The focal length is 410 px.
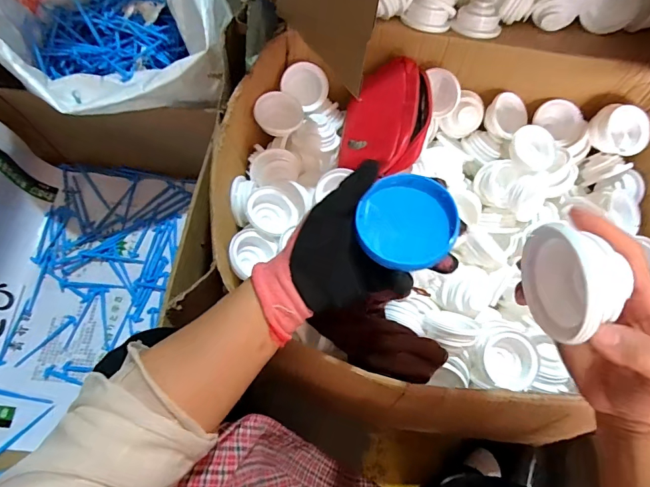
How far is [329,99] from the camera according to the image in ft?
2.201

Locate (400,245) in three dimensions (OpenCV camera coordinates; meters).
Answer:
(0.060, 0.001, 0.322)

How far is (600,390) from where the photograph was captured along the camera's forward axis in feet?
0.935

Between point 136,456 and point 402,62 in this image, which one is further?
point 402,62

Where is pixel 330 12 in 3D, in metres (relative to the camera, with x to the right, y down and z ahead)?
(0.008, -0.330, 0.579)

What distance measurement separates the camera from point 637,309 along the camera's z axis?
0.267 m

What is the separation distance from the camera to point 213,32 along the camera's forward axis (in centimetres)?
66.3

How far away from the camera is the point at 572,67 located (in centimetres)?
62.2

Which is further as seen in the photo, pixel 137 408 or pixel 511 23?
pixel 511 23

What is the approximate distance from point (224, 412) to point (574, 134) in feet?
2.189

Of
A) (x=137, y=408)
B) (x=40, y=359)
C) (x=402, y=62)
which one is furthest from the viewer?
(x=40, y=359)

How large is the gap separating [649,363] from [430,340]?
29.0cm

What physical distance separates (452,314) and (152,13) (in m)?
0.804

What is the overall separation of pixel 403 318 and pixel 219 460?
0.863ft

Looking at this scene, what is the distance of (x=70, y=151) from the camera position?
0.936 m

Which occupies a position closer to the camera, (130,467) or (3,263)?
(130,467)

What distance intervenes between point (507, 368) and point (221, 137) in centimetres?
49.2

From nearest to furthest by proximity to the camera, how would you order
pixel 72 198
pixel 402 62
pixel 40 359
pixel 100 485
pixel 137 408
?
pixel 100 485, pixel 137 408, pixel 402 62, pixel 40 359, pixel 72 198

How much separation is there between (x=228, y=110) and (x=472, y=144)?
0.403 meters

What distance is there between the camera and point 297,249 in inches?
12.65

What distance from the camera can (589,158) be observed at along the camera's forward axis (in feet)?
2.144

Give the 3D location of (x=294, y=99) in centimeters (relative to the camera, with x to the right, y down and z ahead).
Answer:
(-4.8, -23.0, 64.7)

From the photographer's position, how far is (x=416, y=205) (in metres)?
0.330
